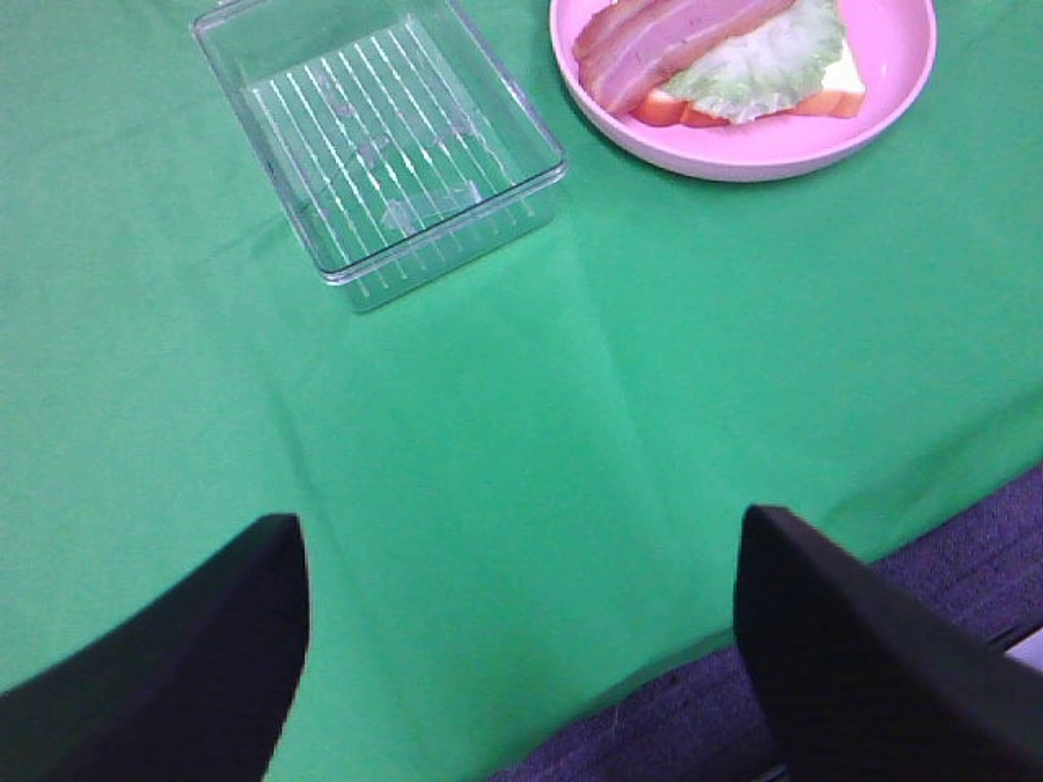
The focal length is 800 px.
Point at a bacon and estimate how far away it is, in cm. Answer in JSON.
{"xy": [660, 39], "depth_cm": 44.0}
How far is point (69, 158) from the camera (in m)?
0.47
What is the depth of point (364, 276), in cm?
39.0
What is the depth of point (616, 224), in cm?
43.3
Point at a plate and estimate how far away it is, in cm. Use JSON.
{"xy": [892, 33], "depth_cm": 46.1}
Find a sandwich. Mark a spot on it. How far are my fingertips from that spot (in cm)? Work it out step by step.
Where the fingertips would meet: at (517, 566), depth ≈ 12.1 cm
Sandwich: at (696, 64), depth ≈ 43.7 cm
Ahead = object depth − fingertip depth = 43.7 − 12.1 = 31.6 cm
Right of the fingertips ≈ 9.6 cm
Down from the fingertips ≈ -18.9 cm
Total distance = √(ahead² + right² + down²) = √(31.6² + 9.6² + (-18.9)²) = 38.1 cm
